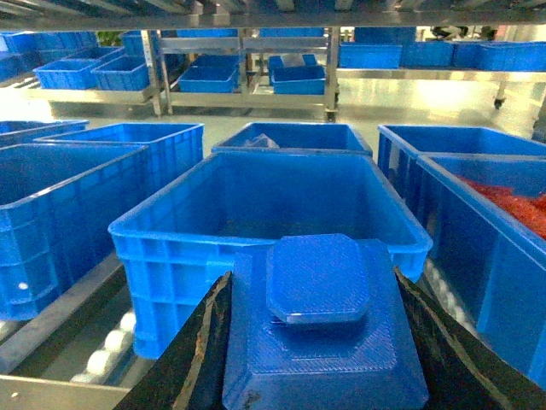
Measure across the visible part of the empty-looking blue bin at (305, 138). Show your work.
True size ≈ 34.5 cm
Edges: (231, 136), (364, 140)
Size in pixels = √((364 - 231)² + (140 - 136)²) = 133 px
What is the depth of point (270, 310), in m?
0.068
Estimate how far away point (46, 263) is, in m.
0.474
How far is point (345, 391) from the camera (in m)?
0.064
